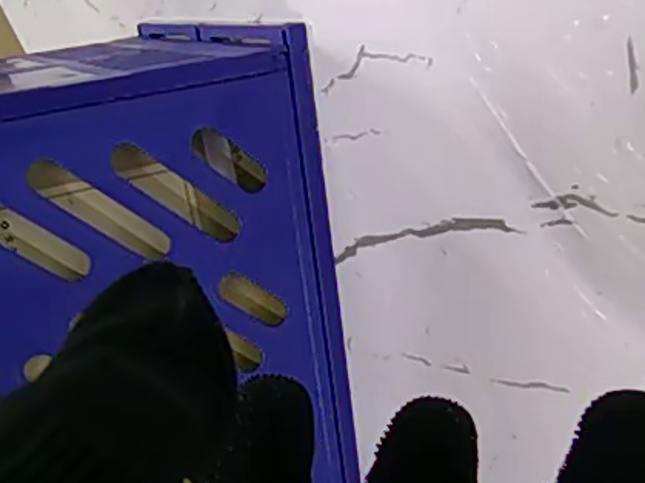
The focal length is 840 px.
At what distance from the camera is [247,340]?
0.285 meters

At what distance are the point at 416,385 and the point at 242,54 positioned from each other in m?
0.113

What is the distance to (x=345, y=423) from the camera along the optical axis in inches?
12.10

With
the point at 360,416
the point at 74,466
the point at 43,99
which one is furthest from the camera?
the point at 360,416

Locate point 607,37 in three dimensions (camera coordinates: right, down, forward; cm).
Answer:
(5.3, -3.7, 16.2)

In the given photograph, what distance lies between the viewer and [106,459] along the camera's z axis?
68 millimetres

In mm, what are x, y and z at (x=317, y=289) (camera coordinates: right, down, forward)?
(-1, 18, 293)

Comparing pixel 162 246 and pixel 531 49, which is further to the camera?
pixel 162 246

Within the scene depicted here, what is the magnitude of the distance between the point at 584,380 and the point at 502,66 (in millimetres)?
72

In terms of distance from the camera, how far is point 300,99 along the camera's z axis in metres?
0.275

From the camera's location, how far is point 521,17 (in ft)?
0.600

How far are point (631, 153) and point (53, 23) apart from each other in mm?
517

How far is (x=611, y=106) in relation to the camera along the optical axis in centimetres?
16.4

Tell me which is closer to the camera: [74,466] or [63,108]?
[74,466]

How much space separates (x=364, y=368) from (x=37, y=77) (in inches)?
5.55

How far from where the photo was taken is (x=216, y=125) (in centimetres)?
26.6

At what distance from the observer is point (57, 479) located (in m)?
0.065

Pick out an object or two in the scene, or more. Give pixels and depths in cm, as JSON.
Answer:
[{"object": "blue two-slot document holder", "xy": [117, 206], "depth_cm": 26.0}]
